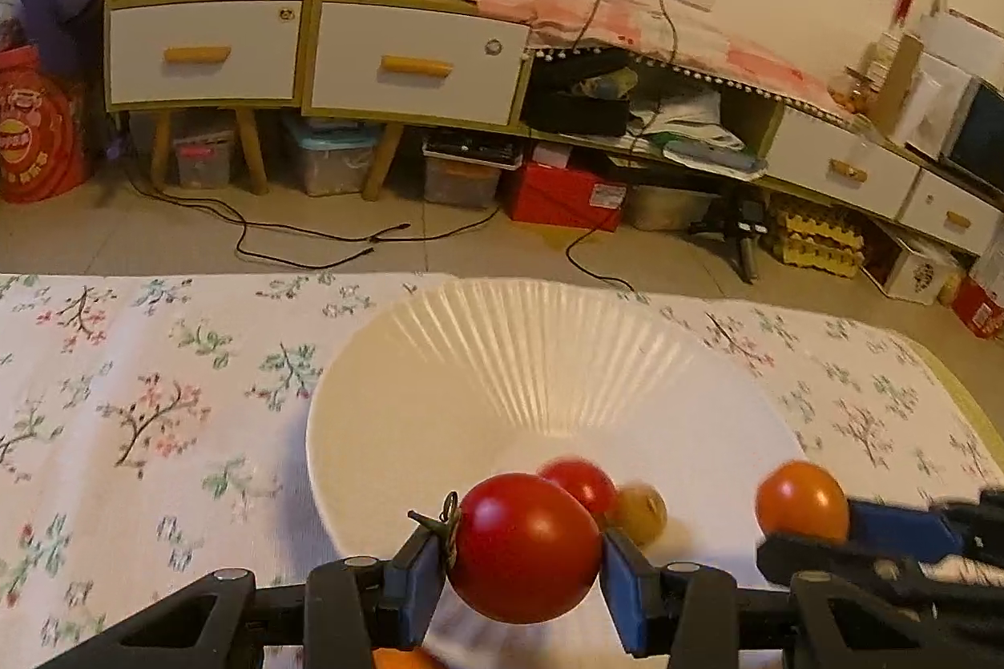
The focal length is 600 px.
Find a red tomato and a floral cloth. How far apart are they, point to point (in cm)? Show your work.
Red tomato: at (528, 548), depth ≈ 13.2 cm
Floral cloth: at (100, 444), depth ≈ 21.4 cm
Gap across the image ≈ 18.6 cm
Depth gap = 21.4 − 13.2 = 8.2 cm
Distance = √(gap across the image² + depth gap²) = √(18.6² + 8.2²) = 20.3 cm
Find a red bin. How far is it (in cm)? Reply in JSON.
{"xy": [47, 158], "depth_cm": 85.3}
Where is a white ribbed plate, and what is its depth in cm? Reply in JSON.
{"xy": [469, 382], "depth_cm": 26.6}
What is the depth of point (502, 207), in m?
1.18
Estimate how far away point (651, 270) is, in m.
1.14
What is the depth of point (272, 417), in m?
0.25
